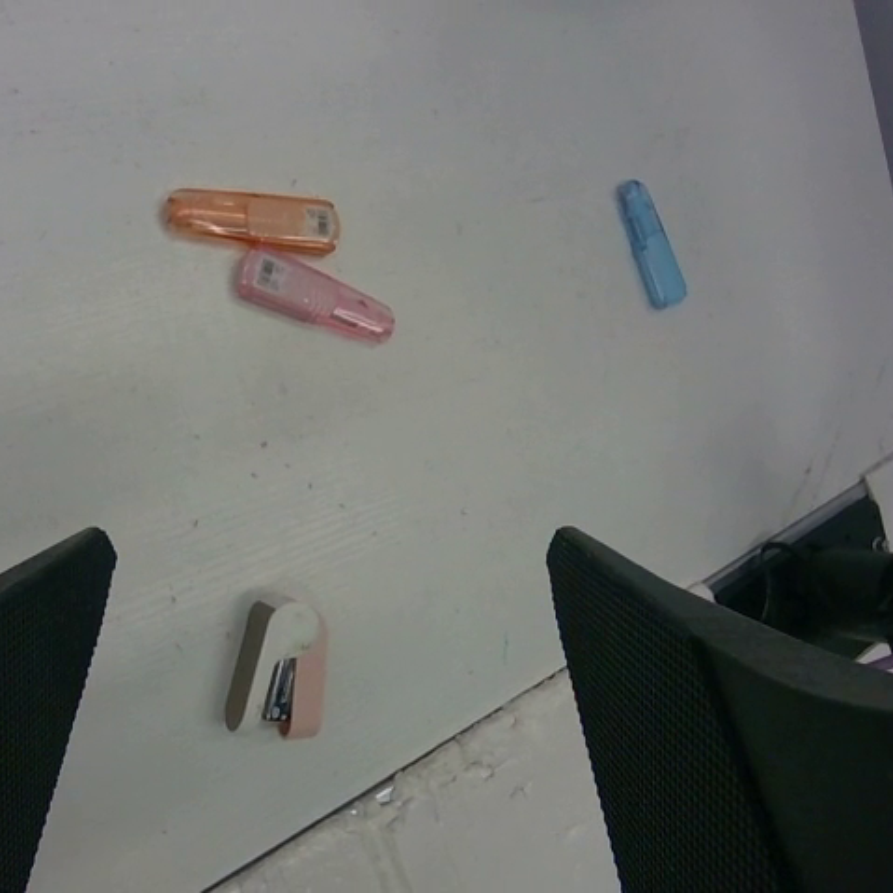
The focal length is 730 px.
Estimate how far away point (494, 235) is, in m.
0.42
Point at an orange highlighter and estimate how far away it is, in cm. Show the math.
Pixel: (252, 217)
Edge pixels: (162, 210), (340, 230)
Size in pixels = √((340 - 162)² + (230 - 210)²) = 179 px
Physical size ≈ 8.6 cm
Depth = focal length · physical size / size in pixels = 730 · 8.6 / 179 = 35.1 cm
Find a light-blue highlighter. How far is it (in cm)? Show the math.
Pixel: (649, 243)
Edge pixels: (629, 179), (671, 307)
Size in pixels = √((671 - 629)² + (307 - 179)²) = 135 px
Physical size ≈ 8.6 cm
Depth = focal length · physical size / size in pixels = 730 · 8.6 / 135 = 46.5 cm
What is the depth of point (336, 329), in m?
0.37
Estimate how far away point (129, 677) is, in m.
0.32
